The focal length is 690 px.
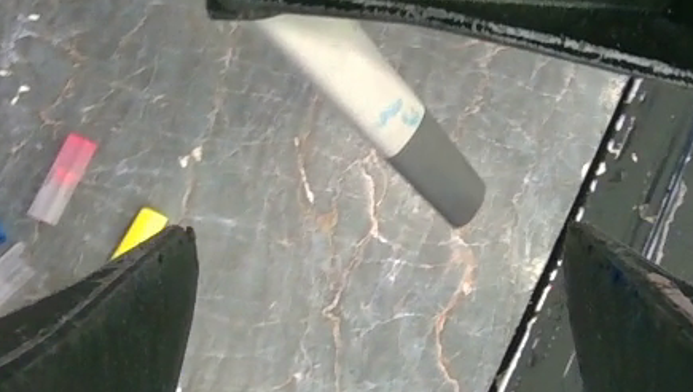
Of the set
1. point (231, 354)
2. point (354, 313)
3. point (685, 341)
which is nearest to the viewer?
point (685, 341)

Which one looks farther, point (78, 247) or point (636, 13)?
point (78, 247)

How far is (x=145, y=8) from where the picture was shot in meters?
0.318

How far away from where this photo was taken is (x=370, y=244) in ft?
1.198

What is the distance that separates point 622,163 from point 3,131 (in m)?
0.347

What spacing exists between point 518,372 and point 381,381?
0.289 feet

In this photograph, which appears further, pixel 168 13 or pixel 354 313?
pixel 354 313

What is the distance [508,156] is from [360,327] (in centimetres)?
13.0

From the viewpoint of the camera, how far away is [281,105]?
34.4 centimetres

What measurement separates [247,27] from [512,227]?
18.7 centimetres

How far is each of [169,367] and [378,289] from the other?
0.800ft

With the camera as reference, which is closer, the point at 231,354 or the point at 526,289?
the point at 231,354

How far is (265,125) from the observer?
1.120 ft

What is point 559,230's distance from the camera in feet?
1.354

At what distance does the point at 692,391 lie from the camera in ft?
0.273

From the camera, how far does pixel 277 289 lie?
0.347 m

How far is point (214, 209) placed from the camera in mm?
334

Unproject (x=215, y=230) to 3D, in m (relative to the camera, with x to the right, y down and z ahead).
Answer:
(-0.062, 0.016, 0.334)

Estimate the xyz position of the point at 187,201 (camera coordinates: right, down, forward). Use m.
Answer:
(-0.074, 0.002, 0.329)

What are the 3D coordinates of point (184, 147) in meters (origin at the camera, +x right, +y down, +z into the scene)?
(-0.076, -0.023, 0.327)

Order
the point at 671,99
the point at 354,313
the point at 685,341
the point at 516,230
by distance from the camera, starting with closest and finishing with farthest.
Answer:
the point at 685,341, the point at 354,313, the point at 516,230, the point at 671,99

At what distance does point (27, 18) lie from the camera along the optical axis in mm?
300

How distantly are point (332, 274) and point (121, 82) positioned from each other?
13.8 cm
